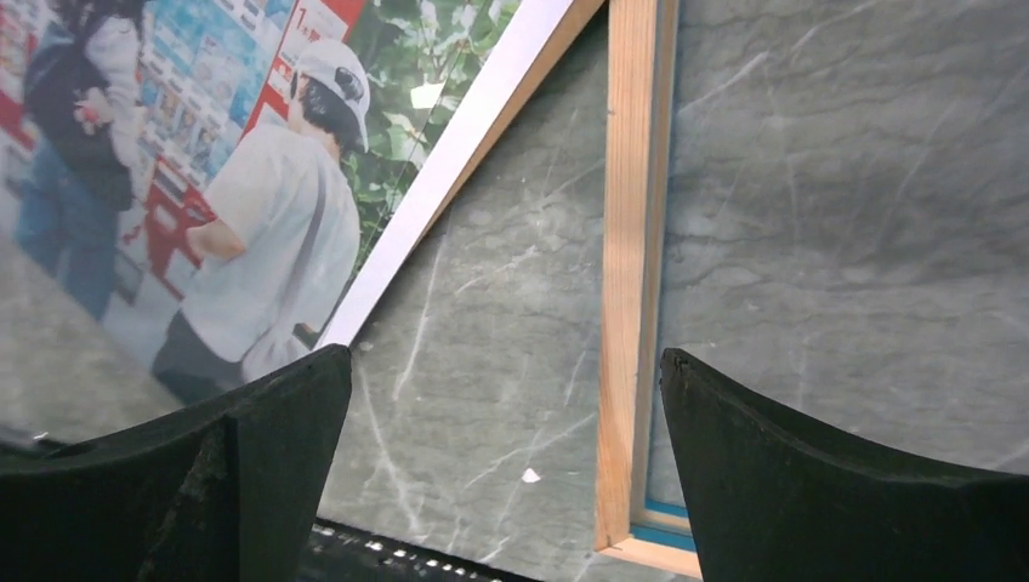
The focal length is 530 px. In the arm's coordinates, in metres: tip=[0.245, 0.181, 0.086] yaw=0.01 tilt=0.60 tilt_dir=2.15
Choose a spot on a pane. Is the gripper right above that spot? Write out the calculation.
Pane: pixel (845, 291)
Spot straight below the gripper: (575, 269)
Gap right in the picture: about 0.097 m
Gap up in the picture: about 0.003 m
Picture right, in the arm's axes = (cos(yaw), sin(yaw)) = (cos(0.01), sin(0.01)) = (1.000, 0.010)
Picture up, in the arm's axes = (-sin(yaw), cos(yaw)) = (-0.010, 1.000)
Move = gap right * picture right + gap up * picture up = 0.097 * (1.000, 0.010) + 0.003 * (-0.010, 1.000) = (0.097, 0.004) m
Goal = tip + move = (0.245, 0.181) + (0.097, 0.004) = (0.342, 0.185) m
Length of the move = sqrt(0.097^2 + 0.004^2) = 0.097 m
Lined up (within 0.02 m)? 0.097 >= 0.02, so no
